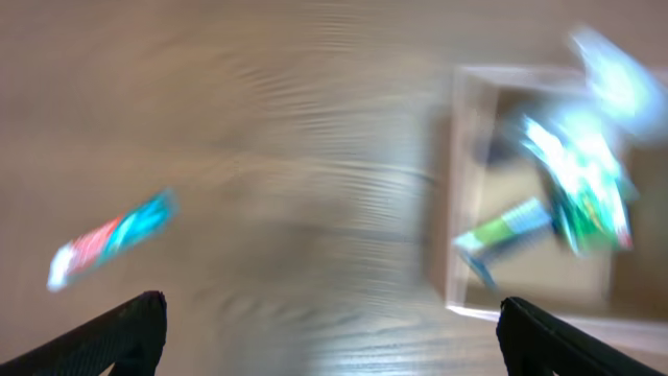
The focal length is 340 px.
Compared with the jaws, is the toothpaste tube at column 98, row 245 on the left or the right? Left.
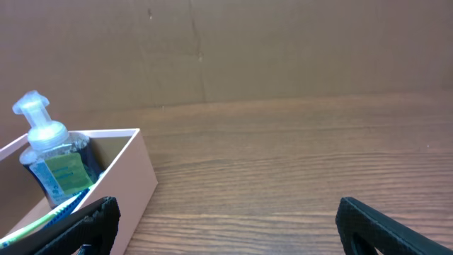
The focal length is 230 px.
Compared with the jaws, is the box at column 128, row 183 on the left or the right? Left.
